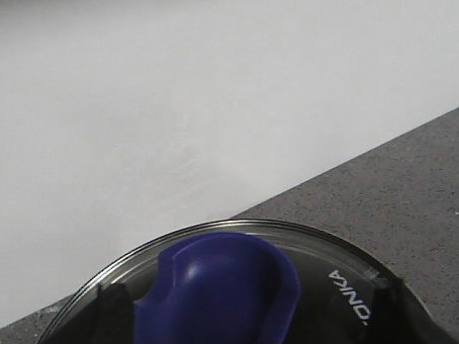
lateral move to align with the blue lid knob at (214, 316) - Left 1.2 cm
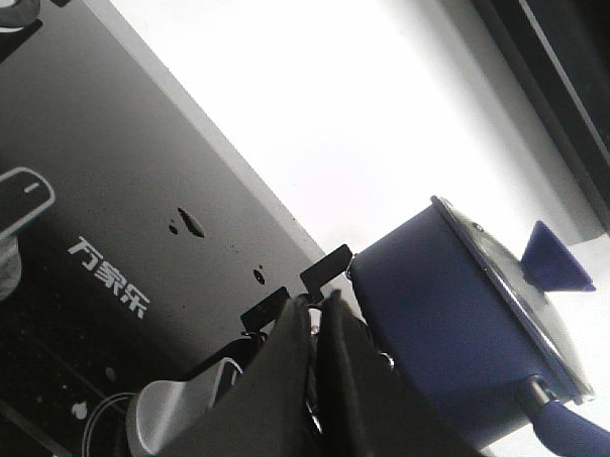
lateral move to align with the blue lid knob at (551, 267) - Right 16.4 cm
